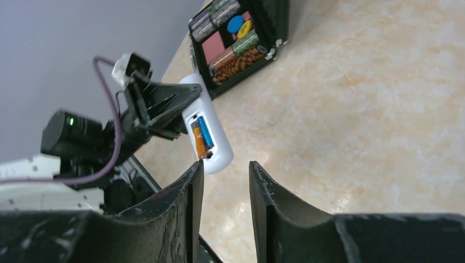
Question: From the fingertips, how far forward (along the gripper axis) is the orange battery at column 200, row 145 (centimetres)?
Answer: around 9.0cm

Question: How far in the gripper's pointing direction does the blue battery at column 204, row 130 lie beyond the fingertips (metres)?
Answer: around 0.108m

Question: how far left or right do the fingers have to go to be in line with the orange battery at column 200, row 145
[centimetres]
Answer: left 3.3cm

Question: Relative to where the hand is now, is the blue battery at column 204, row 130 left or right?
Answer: left

